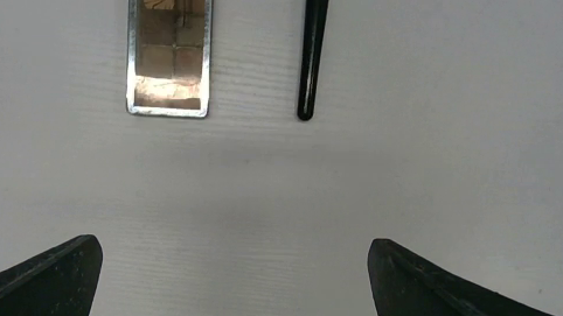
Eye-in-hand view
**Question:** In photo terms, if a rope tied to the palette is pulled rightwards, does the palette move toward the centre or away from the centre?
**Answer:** Toward the centre.

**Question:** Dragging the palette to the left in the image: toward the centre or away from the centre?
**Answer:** Away from the centre.

